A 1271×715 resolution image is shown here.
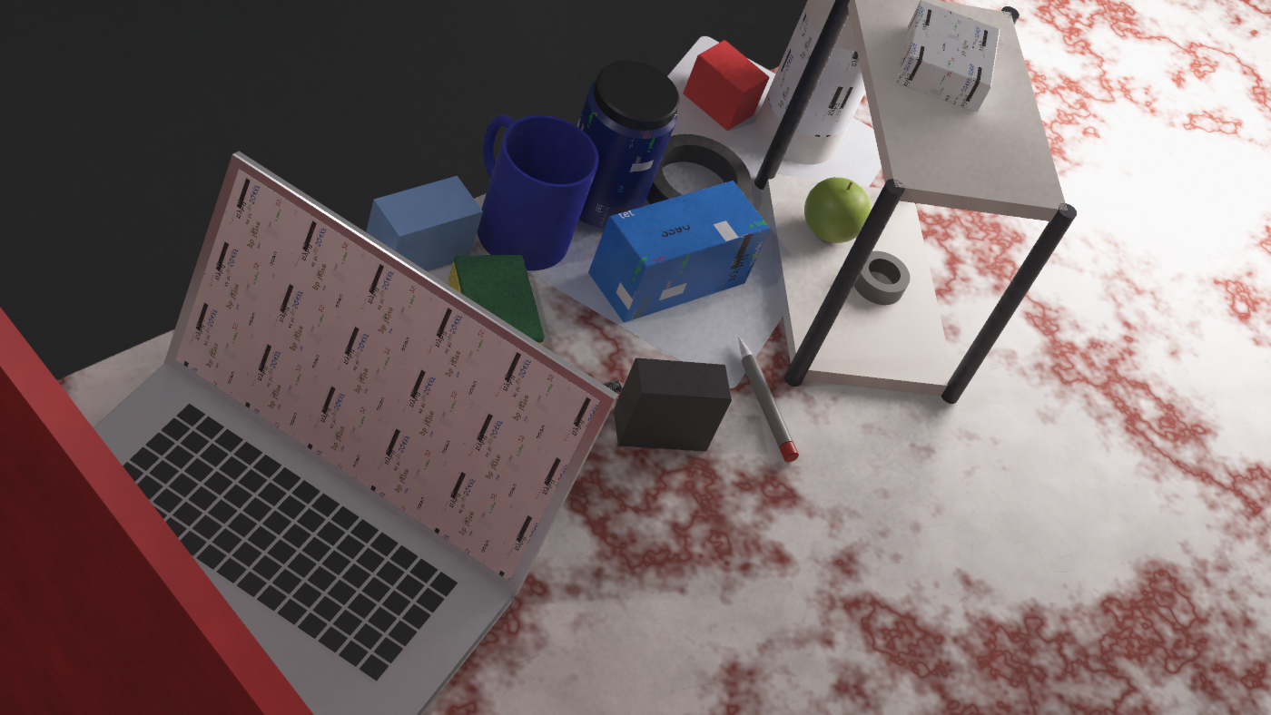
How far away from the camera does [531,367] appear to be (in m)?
1.43

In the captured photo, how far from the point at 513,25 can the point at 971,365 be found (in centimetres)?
159.2

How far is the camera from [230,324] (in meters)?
1.53

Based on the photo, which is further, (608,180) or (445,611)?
(608,180)

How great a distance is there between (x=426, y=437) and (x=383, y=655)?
0.555 ft

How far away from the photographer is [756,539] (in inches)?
64.68

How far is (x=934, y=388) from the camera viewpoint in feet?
5.89

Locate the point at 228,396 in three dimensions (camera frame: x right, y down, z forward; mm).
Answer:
(-329, 32, 1568)

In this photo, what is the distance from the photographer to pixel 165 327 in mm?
2601

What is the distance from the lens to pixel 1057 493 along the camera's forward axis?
5.797 ft

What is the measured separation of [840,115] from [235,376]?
2.227 ft

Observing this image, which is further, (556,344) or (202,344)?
(556,344)

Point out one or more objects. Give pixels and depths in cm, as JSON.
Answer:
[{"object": "box", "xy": [672, 405], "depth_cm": 162.8}, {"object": "mug", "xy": [528, 201], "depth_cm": 169.8}]

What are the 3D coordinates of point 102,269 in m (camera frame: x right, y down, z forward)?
(-0.723, -0.119, 2.633)

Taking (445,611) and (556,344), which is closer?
(445,611)

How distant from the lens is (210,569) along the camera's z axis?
1.47m

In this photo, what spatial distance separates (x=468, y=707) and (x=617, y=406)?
32.3cm

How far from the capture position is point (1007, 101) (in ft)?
5.53
